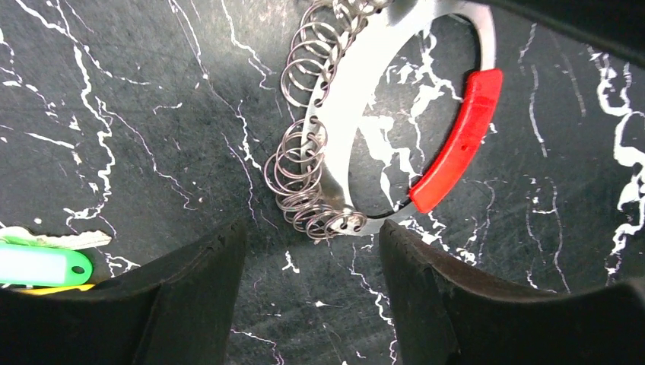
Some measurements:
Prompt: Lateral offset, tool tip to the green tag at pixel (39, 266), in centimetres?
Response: Left by 13.1 cm.

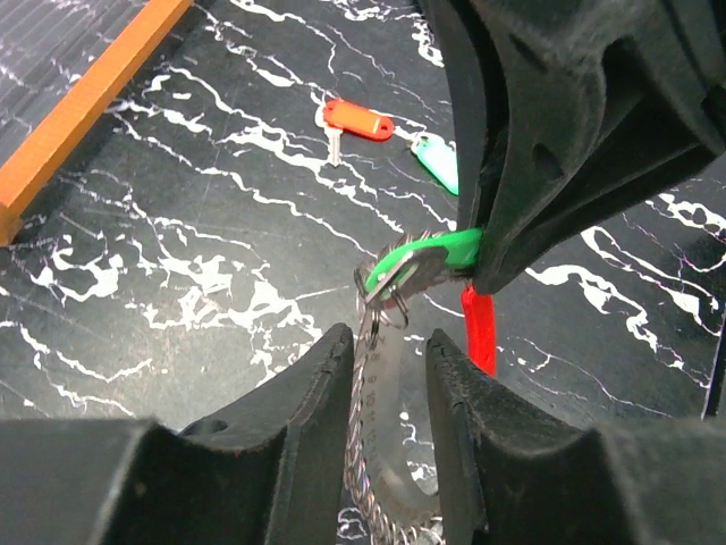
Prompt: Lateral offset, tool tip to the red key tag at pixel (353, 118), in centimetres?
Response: Left by 2.7 cm.

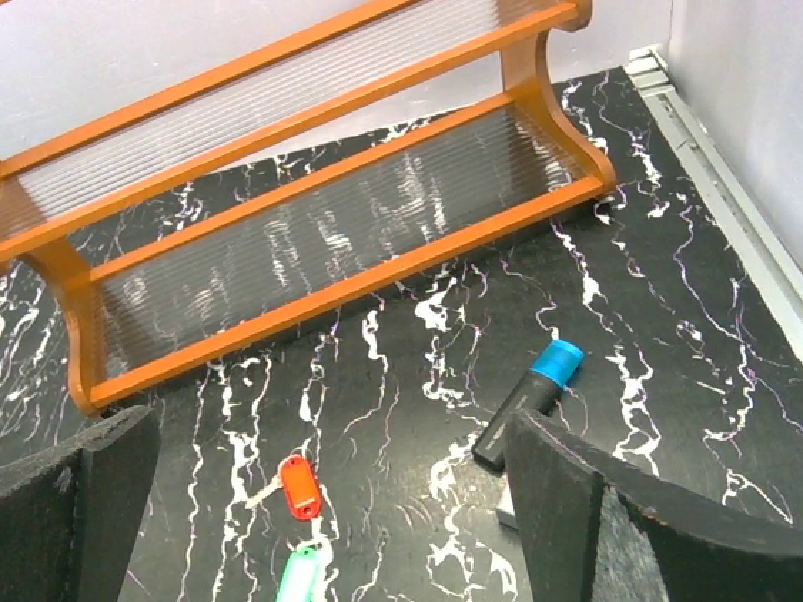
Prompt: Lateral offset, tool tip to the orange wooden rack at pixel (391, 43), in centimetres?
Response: Right by 3.9 cm.

